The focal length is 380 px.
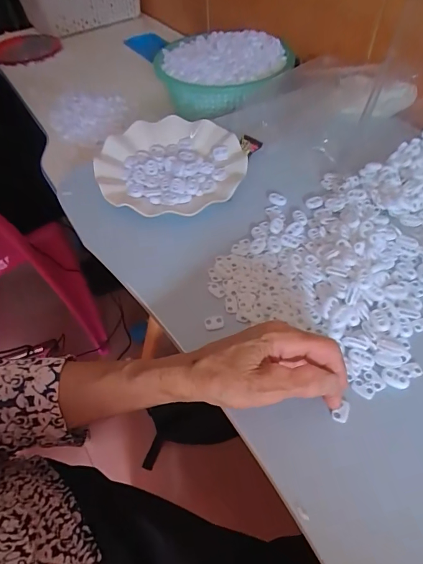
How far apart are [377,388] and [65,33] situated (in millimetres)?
1185

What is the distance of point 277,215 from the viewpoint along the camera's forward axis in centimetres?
43.8

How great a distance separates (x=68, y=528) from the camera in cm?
33.8

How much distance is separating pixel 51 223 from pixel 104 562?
77.9cm

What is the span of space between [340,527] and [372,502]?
3.2 centimetres

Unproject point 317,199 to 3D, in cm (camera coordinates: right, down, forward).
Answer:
(12.8, -9.9, 45.2)

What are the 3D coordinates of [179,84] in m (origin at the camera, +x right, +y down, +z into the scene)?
(-0.056, -0.346, 0.660)

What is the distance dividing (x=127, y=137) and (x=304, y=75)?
11.57 inches

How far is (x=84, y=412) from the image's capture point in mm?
309

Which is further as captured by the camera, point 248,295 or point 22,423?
point 248,295

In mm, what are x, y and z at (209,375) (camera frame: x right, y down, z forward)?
(-2, 66, 268)

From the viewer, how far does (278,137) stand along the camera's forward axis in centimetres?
51.5

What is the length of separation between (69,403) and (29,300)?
1.302m

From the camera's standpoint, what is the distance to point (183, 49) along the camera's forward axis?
686mm

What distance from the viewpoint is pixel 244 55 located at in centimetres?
64.2

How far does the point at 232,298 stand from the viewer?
0.373 meters

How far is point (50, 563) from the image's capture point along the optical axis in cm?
30.7

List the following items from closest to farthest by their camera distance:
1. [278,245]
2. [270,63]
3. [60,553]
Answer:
[60,553] → [278,245] → [270,63]

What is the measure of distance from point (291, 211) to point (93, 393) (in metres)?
0.292

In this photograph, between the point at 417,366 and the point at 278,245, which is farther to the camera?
the point at 278,245

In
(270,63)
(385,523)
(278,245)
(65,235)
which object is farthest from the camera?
(65,235)

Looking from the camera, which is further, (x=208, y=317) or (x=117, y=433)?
(x=117, y=433)

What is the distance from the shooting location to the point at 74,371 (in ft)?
1.020
